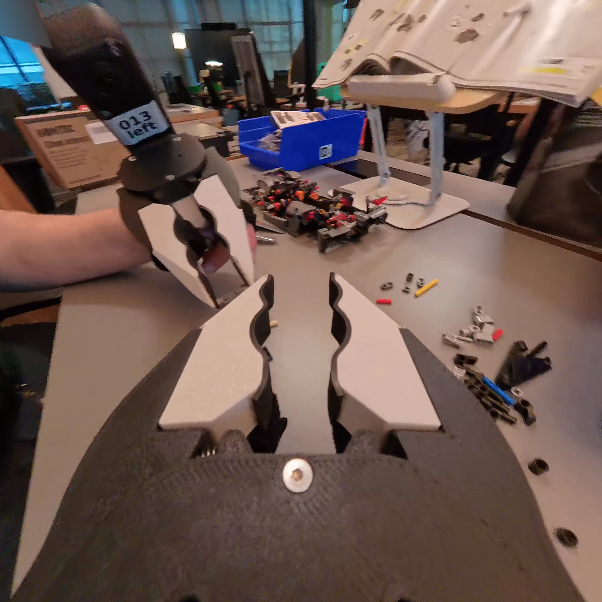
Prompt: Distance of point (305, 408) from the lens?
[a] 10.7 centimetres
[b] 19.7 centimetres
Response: [b]

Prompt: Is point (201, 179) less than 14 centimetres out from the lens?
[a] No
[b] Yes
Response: [a]

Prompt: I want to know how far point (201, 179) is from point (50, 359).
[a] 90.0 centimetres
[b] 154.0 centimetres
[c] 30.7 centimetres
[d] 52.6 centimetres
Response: [c]

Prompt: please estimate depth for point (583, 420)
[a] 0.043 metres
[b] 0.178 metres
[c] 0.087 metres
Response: [b]

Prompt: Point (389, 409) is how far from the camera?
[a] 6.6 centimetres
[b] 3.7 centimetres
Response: [a]

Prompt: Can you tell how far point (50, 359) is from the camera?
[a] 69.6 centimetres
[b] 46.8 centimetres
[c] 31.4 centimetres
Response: [c]

